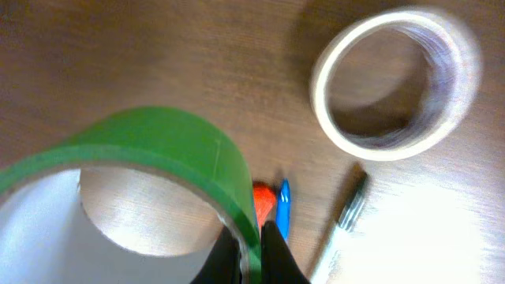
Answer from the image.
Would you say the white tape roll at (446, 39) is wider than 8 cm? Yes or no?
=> yes
